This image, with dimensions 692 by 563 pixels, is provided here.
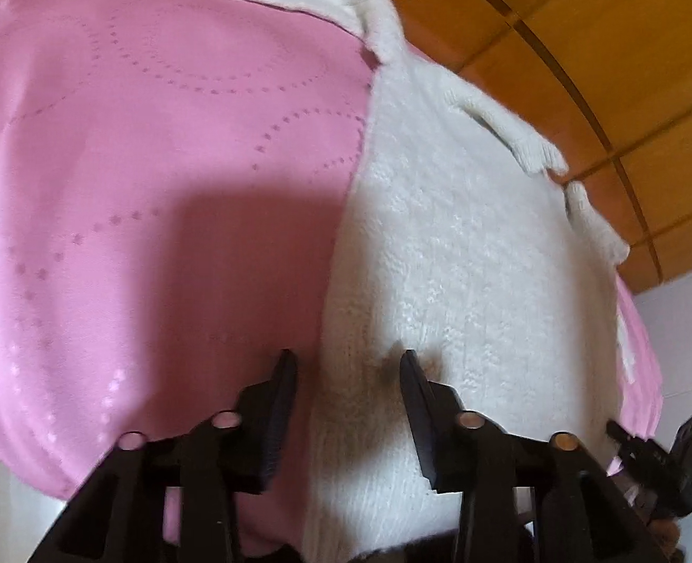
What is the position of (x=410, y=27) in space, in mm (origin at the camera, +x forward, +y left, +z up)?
(400, -103, 408)

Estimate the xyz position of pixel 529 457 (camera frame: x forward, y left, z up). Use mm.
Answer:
(66, -48, -46)

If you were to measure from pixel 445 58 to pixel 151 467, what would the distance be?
0.606 metres

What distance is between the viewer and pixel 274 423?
3.26 inches

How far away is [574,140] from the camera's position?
49.5 cm

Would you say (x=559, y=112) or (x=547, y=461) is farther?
(x=559, y=112)

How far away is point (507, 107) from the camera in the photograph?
0.489m

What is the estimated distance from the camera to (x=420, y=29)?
400 mm

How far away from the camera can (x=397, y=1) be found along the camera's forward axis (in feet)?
1.192

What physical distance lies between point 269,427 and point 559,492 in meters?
0.075

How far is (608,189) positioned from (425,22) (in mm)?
561

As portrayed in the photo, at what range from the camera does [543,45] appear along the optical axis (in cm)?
35.4

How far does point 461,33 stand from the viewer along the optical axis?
0.388 metres

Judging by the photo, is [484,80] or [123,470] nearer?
[123,470]

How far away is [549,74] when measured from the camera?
1.305 feet

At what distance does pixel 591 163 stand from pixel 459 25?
41.3 centimetres

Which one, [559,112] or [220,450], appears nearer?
[220,450]
